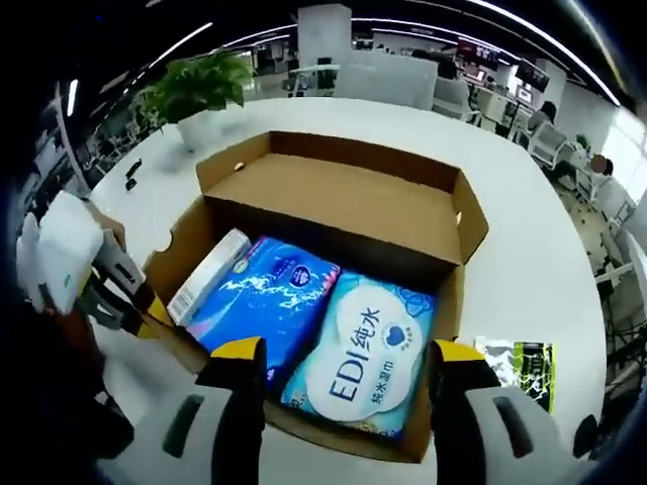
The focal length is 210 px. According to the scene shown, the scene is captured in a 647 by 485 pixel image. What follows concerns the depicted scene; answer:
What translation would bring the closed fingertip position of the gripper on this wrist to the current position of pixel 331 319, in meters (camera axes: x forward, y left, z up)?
(0.041, 0.016, -0.004)

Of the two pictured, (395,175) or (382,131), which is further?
(382,131)

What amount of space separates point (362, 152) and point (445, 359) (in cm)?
27.7

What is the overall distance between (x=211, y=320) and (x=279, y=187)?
16.3 centimetres

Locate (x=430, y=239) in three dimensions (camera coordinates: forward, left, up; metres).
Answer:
(0.187, -0.087, 0.007)

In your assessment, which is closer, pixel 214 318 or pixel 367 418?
pixel 367 418

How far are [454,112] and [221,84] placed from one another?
7.387 feet

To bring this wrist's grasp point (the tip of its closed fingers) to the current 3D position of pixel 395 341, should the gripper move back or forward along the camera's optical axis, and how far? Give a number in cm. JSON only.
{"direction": "forward", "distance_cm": 2.5}

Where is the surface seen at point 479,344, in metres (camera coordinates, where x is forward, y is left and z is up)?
(0.194, -0.170, -0.116)

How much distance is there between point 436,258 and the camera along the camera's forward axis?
16.9 cm

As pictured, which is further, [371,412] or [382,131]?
[382,131]

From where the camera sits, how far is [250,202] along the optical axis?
21.1cm

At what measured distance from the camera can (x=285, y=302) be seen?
175 millimetres

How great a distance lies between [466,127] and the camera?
2.288 feet

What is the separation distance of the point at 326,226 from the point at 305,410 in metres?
0.16

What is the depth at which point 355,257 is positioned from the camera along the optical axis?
200mm

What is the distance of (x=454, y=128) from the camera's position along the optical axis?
0.66 m

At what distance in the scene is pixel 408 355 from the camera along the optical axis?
0.477ft

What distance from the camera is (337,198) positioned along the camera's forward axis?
0.743 ft

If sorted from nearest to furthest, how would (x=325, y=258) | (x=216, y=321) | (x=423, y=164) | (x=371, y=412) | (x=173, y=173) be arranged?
1. (x=371, y=412)
2. (x=216, y=321)
3. (x=325, y=258)
4. (x=423, y=164)
5. (x=173, y=173)

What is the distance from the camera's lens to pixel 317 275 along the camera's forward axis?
0.636 ft

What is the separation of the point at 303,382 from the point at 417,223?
18.0 centimetres

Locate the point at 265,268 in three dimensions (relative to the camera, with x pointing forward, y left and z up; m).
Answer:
(0.196, 0.069, -0.020)

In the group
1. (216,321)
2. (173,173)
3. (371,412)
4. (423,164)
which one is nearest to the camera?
(371,412)

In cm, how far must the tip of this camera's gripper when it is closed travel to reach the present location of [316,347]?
4.6

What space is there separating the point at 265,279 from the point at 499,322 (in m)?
0.29

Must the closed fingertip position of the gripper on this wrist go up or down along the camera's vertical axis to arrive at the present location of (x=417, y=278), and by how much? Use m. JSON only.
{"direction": "up", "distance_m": 0.026}
